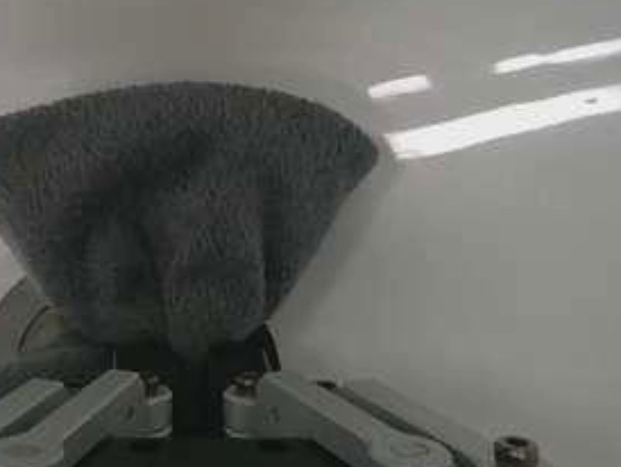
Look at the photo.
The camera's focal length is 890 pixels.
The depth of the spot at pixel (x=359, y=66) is 9.0 in.
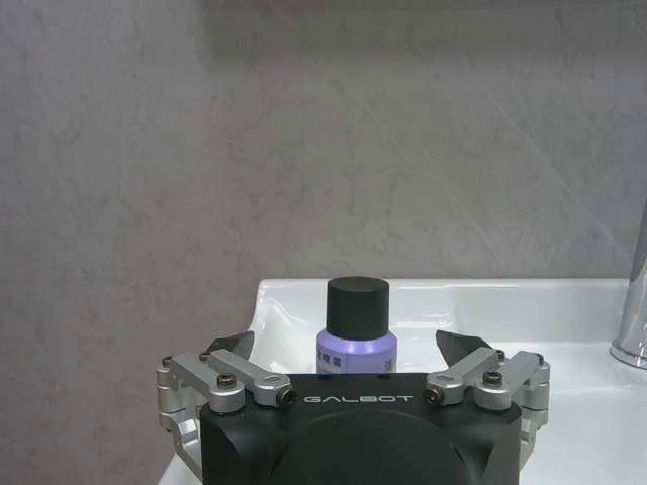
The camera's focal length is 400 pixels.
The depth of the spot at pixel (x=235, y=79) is 16.9 in.
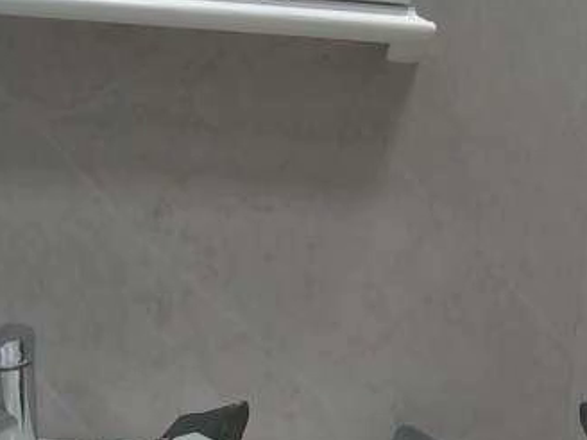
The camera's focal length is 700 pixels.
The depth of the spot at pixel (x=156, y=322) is 25.8 in.
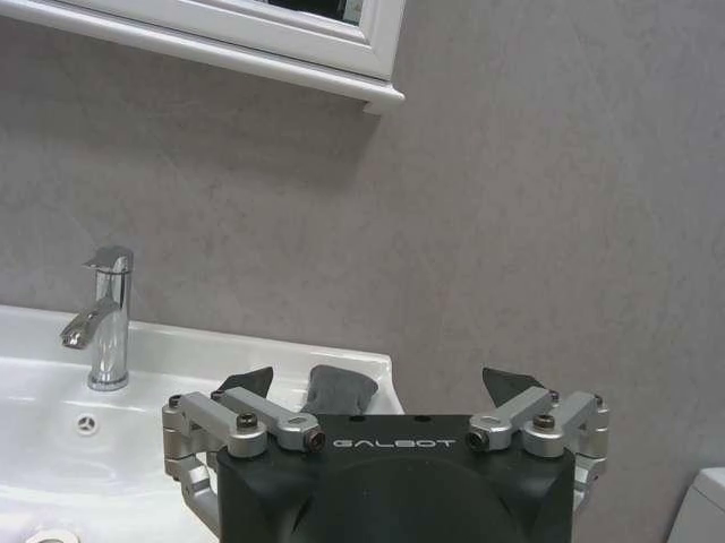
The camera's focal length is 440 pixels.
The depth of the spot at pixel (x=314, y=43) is 20.0 in.
